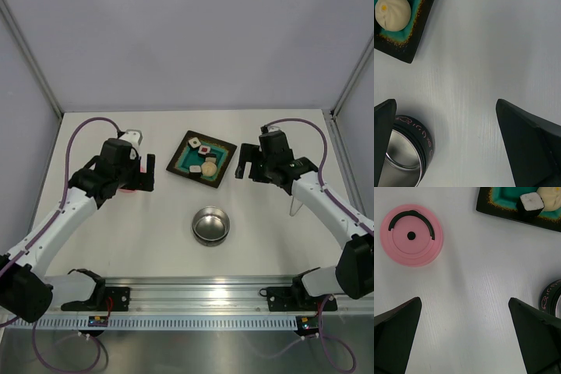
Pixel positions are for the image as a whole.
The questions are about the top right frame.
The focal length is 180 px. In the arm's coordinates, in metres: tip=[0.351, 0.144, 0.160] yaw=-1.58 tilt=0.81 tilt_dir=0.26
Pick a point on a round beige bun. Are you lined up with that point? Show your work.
Round beige bun: pixel (393, 11)
Spot straight below the gripper: (470, 83)
Offset right in the picture ≈ -0.107 m
Offset up in the picture ≈ 0.110 m
Picture right, in the arm's axes = (cos(yaw), sin(yaw)) = (cos(-1.58), sin(-1.58)) = (-0.009, -1.000)
Picture up, in the arm's axes = (-sin(yaw), cos(yaw)) = (1.000, -0.009)
Move = offset right · picture right + offset up · picture up = -0.107 · (-0.009, -1.000) + 0.110 · (1.000, -0.009) = (0.111, 0.106) m
Target = tip + move = (0.351, 0.144) + (0.111, 0.106) = (0.462, 0.250) m
Length of the move = √(0.111² + 0.106²) = 0.153 m
Lined up (within 0.02 m)? 0.153 ≥ 0.02, so no
